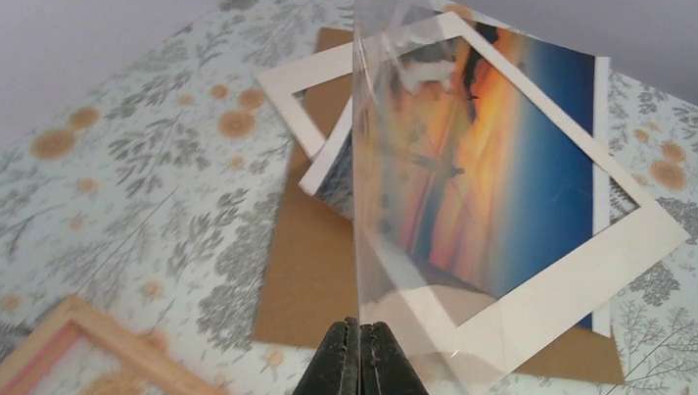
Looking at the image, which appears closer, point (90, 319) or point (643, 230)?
point (90, 319)

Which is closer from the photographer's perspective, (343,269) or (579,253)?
(343,269)

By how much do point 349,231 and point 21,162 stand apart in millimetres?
325

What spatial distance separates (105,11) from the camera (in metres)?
0.434

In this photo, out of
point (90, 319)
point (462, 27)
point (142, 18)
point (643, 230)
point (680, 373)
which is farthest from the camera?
point (462, 27)

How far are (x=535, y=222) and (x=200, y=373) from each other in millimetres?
330

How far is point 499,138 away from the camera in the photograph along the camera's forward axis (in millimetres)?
472

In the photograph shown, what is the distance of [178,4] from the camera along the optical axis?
512 millimetres

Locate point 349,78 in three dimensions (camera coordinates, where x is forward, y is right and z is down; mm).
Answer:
(505, 0, -141)

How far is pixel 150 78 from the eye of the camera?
48.3 cm

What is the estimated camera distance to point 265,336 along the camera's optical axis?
337 mm

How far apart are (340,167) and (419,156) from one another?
89 mm

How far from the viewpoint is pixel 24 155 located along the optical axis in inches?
16.25

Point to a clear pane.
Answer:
(405,154)

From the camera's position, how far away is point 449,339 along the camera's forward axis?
34.8 cm

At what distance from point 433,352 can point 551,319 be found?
0.111 meters

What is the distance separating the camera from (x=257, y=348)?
334 mm

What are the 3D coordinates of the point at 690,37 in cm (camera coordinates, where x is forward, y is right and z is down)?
(53.2, 43.8, -20.5)
